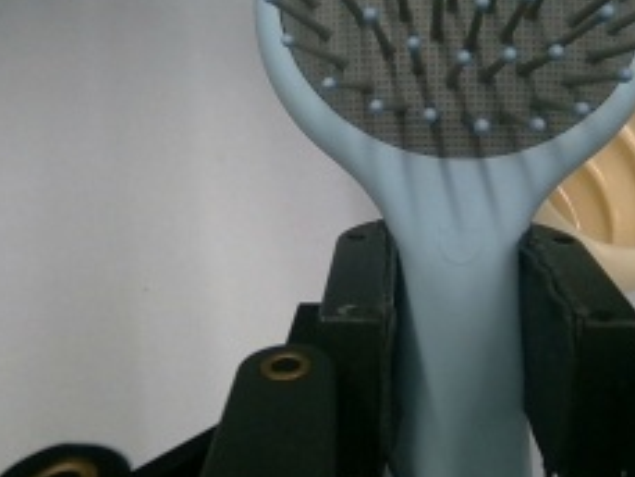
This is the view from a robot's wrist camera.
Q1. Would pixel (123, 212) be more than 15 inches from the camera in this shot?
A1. no

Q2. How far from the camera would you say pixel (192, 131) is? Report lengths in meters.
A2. About 0.312 meters.

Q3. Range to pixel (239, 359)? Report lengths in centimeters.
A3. It's about 28.1 centimeters away.

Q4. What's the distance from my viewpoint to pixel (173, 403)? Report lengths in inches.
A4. Approximately 10.7 inches.

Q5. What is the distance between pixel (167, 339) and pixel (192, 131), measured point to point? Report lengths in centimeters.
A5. approx 10.4 centimeters

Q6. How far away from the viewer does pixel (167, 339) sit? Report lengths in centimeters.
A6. That's 27.9 centimeters.

